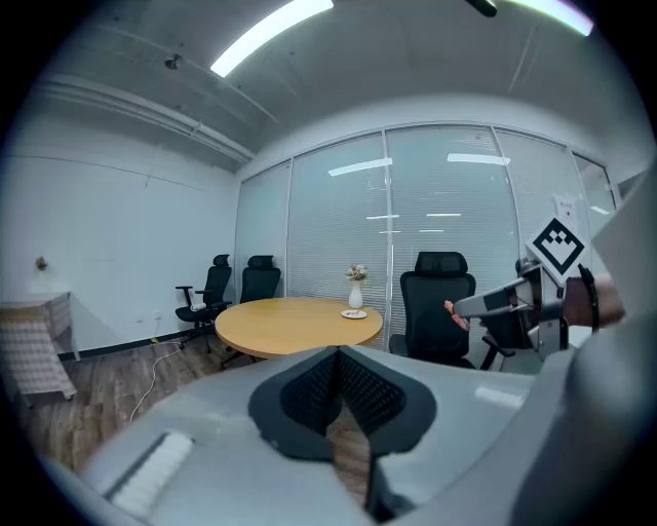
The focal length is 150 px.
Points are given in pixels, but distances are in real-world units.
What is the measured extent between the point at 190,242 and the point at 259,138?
1976 millimetres

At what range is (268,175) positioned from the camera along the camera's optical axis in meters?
1.88

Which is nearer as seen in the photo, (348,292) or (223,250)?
(348,292)

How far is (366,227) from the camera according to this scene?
131.2 cm

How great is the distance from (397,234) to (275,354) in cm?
117.3

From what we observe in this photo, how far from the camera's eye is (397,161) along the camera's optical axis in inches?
46.01

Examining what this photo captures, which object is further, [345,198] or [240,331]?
[345,198]

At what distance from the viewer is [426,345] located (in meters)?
0.85

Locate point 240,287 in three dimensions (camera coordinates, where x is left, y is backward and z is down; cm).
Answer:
(136.5, -211.8, 33.2)

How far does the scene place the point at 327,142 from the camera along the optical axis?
144.6 cm

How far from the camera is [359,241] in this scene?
4.401 ft

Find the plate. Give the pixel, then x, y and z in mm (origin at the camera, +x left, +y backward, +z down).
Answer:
(353,314), at (-132, -909, 303)

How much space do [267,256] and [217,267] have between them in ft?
3.12

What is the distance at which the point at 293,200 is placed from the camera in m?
1.67

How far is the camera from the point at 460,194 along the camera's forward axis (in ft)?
3.15

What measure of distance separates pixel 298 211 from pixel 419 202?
120.3cm

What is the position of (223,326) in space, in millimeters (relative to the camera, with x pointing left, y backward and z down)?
(521, -628, 294)
